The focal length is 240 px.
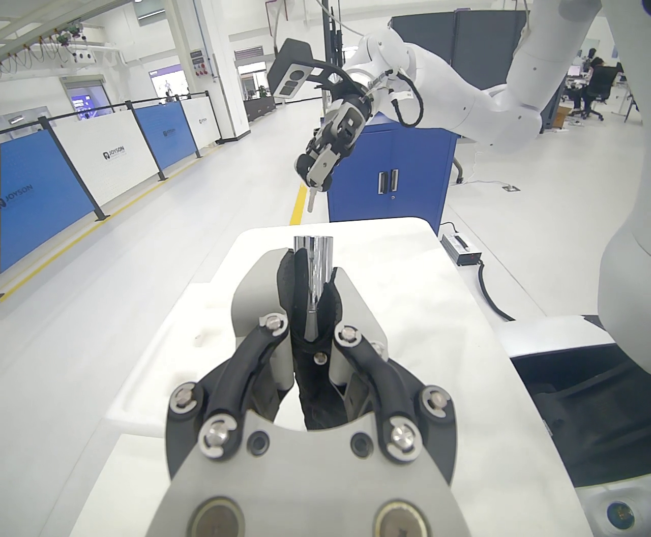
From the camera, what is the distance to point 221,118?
5.294 metres

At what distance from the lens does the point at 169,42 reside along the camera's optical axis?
460.9 centimetres

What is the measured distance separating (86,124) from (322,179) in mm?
4021

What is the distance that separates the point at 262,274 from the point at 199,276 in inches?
70.25

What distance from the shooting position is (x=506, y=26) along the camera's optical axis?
2.699m

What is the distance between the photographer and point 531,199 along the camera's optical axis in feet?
6.713

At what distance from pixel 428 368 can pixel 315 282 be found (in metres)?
0.354

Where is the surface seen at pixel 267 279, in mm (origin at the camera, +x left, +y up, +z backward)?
(18, -3, -100)

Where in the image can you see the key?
[311, 199]

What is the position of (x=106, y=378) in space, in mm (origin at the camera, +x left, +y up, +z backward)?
(1023, -523, -1154)

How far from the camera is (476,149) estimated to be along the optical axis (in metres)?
3.337

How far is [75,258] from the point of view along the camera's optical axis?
2.247 meters

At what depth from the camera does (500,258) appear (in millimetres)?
1499

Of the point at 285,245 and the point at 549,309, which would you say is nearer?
the point at 285,245

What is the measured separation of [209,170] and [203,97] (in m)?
2.070

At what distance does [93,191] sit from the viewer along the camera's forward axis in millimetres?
2896

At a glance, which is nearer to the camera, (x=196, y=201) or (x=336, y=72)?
(x=336, y=72)

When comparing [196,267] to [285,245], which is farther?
[196,267]
